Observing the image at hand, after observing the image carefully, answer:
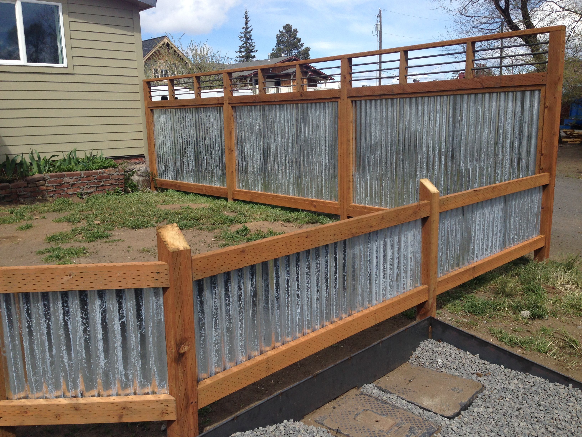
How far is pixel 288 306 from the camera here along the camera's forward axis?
3217 mm

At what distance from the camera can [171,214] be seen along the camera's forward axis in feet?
29.0

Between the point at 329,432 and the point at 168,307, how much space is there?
4.07 feet

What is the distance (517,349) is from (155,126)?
9.85 metres

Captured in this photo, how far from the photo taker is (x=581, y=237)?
7.65m

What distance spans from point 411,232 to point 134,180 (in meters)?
9.26

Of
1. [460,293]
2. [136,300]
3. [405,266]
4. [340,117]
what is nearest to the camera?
[136,300]

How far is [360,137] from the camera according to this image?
784 centimetres

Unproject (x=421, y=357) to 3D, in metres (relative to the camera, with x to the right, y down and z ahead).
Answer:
(1.03, 1.09, 3.99)

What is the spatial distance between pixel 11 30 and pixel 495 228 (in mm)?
9842

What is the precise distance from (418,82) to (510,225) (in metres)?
2.42

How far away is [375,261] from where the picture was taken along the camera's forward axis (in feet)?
12.6

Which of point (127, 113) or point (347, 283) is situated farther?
point (127, 113)

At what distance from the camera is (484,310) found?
4.92m

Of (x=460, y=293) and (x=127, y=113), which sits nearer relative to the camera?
(x=460, y=293)

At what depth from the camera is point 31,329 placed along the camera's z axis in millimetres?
2516

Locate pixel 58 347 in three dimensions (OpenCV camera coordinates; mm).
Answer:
(-1163, 646, 2537)

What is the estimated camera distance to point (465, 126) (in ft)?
21.4

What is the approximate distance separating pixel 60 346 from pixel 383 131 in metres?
5.91

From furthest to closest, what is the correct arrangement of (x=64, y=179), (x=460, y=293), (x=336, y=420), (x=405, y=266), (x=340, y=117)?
1. (x=64, y=179)
2. (x=340, y=117)
3. (x=460, y=293)
4. (x=405, y=266)
5. (x=336, y=420)

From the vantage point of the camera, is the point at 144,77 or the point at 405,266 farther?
the point at 144,77

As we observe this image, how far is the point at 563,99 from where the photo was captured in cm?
2172

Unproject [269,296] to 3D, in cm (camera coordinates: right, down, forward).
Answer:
(-13, 48, 309)
